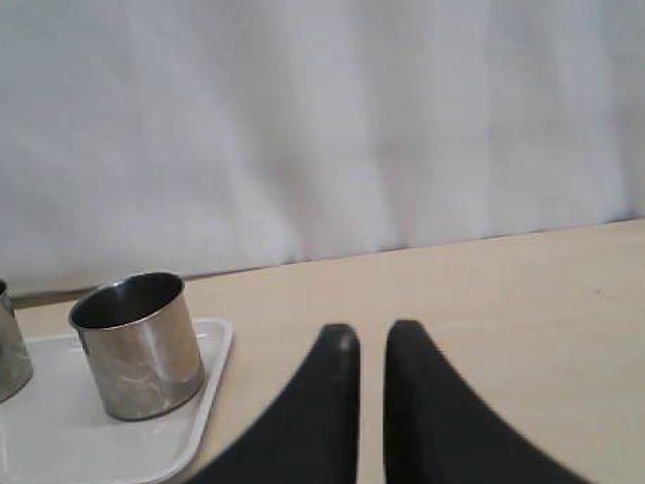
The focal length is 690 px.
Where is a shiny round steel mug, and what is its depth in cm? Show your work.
Position in the image: (139, 386)
Edges: (118, 280), (166, 411)
Size in the image = √((166 - 118)² + (411 - 280)²) = 140 px
Actual size ≈ 11.0 cm
Depth = focal length × actual size / size in the image = 690 × 11.0 / 140 = 54.2 cm
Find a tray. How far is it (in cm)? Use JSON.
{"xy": [51, 442], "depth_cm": 49.9}
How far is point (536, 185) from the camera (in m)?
0.722
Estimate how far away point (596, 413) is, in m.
0.457
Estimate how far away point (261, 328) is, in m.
0.615
